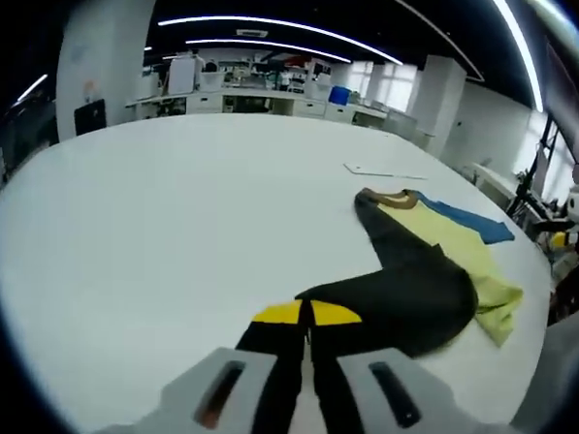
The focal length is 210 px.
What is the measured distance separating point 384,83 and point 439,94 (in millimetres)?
2445

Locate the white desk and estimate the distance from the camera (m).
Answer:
(178,211), 0.260 m

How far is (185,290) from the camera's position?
6.77 inches

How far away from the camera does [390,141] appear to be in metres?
0.857

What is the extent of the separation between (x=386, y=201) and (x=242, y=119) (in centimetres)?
64.6

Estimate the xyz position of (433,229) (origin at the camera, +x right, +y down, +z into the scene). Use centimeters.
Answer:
(25.6, 2.2, 30.2)

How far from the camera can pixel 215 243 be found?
22.6 centimetres

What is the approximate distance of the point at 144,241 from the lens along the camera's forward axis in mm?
206

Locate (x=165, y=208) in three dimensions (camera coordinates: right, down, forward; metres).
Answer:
(-0.182, -0.012, 0.260)

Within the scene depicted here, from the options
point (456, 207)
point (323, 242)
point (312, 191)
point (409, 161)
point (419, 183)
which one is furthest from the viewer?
point (409, 161)

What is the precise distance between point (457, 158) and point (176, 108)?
5.780 metres

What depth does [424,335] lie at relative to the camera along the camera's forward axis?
13.0cm

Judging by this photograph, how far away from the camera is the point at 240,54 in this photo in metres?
4.881

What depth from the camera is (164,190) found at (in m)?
0.296

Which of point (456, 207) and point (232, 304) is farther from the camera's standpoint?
point (456, 207)

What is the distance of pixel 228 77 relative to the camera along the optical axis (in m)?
4.378

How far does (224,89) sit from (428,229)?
2.431 m

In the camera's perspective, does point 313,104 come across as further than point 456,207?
Yes
